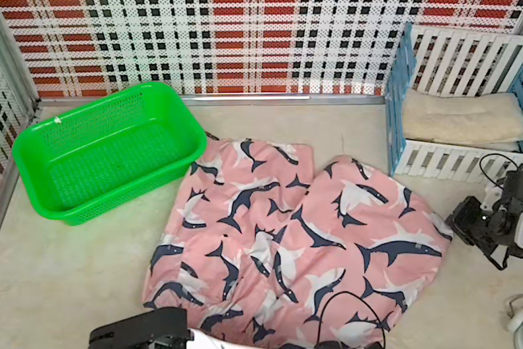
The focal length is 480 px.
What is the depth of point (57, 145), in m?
1.101
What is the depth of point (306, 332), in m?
0.869
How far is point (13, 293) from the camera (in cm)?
91.2
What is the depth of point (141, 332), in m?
0.470
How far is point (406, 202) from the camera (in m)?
1.021
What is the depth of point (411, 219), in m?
0.996
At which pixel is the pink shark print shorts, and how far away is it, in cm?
(252, 240), 96.7 cm
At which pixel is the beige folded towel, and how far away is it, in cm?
(428, 116), 114.2 cm
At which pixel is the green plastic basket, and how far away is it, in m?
(88, 162), 1.110 m
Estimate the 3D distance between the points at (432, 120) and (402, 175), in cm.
14.7
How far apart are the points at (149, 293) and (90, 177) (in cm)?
33.5
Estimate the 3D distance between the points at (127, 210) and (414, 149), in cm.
62.4
